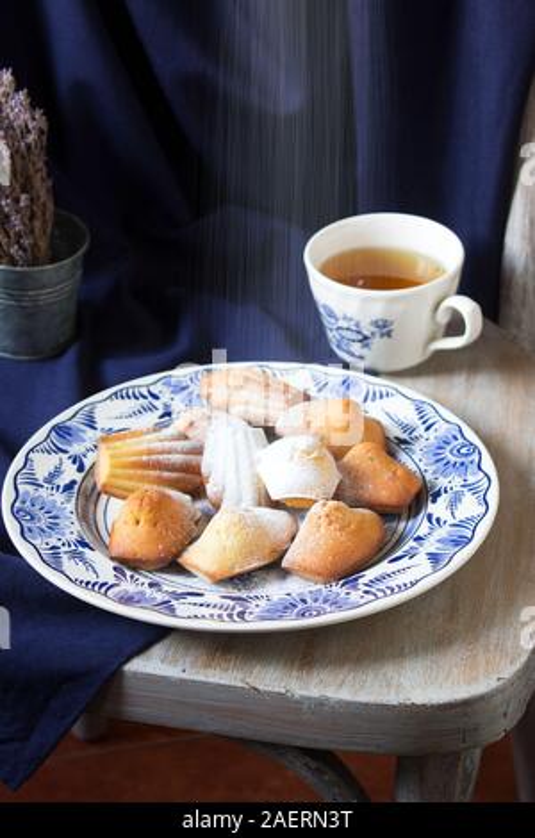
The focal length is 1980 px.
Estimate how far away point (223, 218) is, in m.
1.24
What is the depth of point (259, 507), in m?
0.97
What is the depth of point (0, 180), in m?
1.09
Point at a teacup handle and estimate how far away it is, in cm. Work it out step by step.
Pixel: (468, 318)
Edges: (444, 348), (469, 298)
Span in the image = √((469 - 444)² + (348 - 298)²) = 56 px
Real span ≈ 3.1 cm
Depth = focal length × real span / span in the image = 1980 × 3.1 / 56 = 109.6 cm
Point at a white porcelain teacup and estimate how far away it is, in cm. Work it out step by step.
Pixel: (398, 309)
Edges: (312, 236), (460, 346)
Span in the image = √((460 - 312)² + (346 - 236)²) = 184 px
Real span ≈ 10.3 cm
Depth = focal length × real span / span in the image = 1980 × 10.3 / 184 = 110.8 cm
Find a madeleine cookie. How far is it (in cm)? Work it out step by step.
Pixel: (239, 542)
Edges: (182, 566), (295, 521)
Span in the image = √((295 - 182)² + (566 - 521)²) = 122 px
Real span ≈ 5.7 cm
Depth = focal length × real span / span in the image = 1980 × 5.7 / 122 = 92.5 cm
